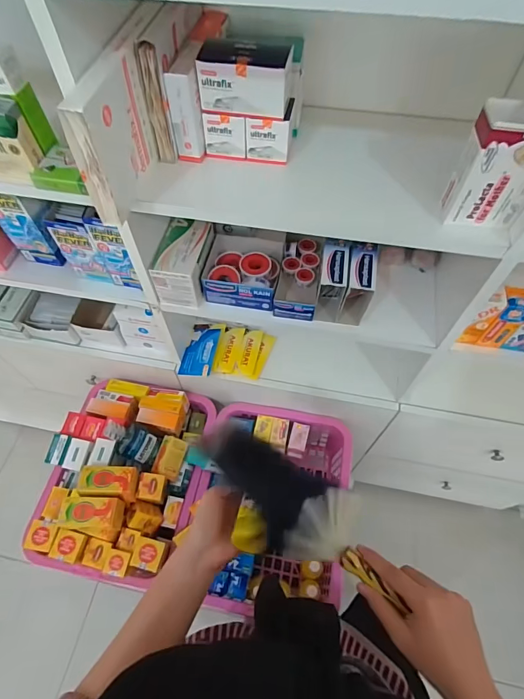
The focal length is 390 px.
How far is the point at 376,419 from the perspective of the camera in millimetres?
1197

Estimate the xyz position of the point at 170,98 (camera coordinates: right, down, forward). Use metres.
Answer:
(-0.108, -0.296, 0.466)

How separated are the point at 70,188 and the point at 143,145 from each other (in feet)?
0.360

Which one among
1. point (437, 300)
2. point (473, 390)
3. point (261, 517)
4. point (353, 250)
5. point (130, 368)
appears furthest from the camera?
point (130, 368)

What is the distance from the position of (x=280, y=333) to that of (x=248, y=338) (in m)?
0.074

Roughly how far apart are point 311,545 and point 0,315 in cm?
80.3

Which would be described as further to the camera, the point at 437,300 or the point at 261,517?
the point at 437,300

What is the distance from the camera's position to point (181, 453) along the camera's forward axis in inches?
31.75

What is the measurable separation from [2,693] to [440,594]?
173.9 cm

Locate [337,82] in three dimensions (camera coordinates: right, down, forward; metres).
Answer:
(0.109, -0.386, 0.575)

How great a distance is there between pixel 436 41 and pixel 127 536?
91.7cm

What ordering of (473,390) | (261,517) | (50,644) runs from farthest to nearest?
(50,644) → (473,390) → (261,517)

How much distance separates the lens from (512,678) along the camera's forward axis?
1.176 meters

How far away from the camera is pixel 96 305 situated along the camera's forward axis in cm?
88.0

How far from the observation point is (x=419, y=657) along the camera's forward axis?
1.148ft

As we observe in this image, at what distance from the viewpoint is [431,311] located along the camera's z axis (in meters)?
0.672

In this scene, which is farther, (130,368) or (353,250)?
(130,368)

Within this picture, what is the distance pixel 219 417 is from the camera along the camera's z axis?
0.916 m

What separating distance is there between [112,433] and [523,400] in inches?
32.48

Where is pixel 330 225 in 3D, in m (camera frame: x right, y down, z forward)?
(0.106, -0.192, 0.614)

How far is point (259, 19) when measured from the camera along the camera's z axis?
1.755 feet

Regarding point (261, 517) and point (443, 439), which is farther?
point (443, 439)

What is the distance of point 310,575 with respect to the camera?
2.624 ft
